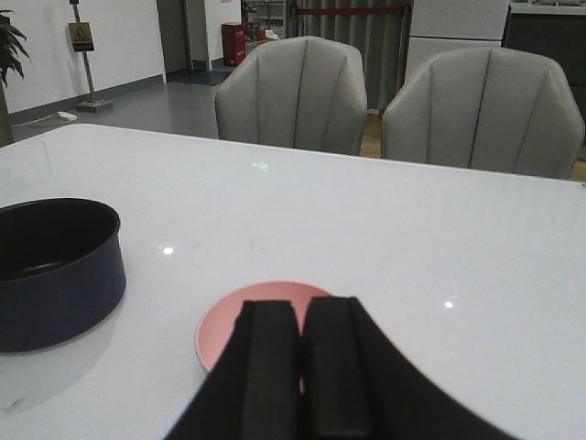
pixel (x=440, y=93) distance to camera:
123.4 cm
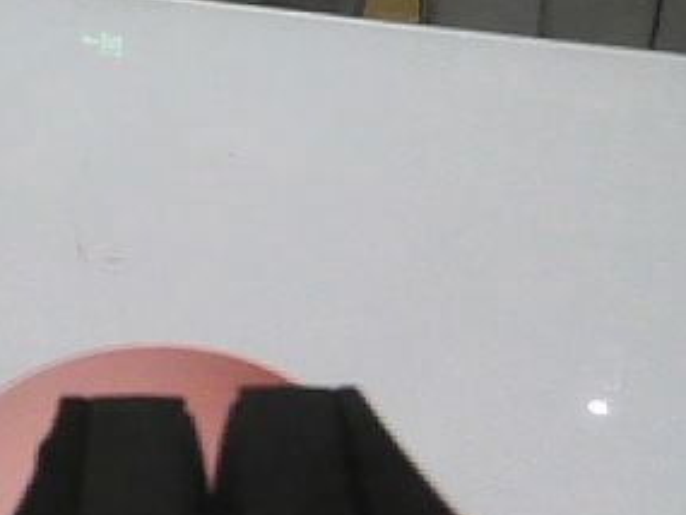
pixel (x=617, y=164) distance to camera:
72.3 cm
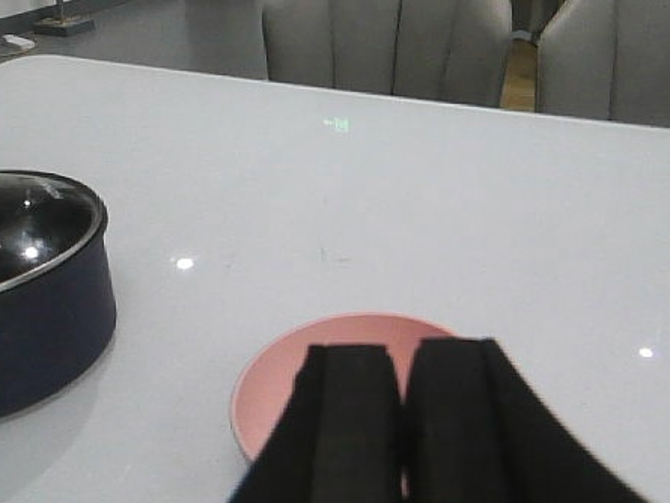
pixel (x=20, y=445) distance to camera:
44.1 cm
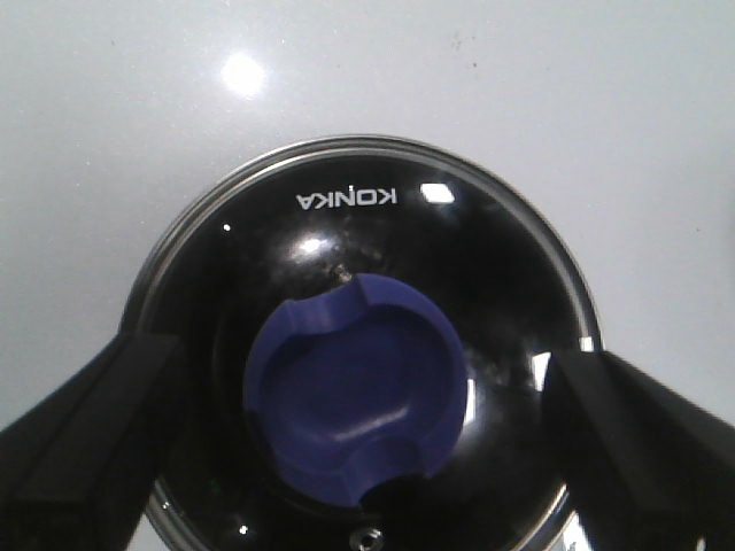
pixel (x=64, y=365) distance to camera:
28.8 cm
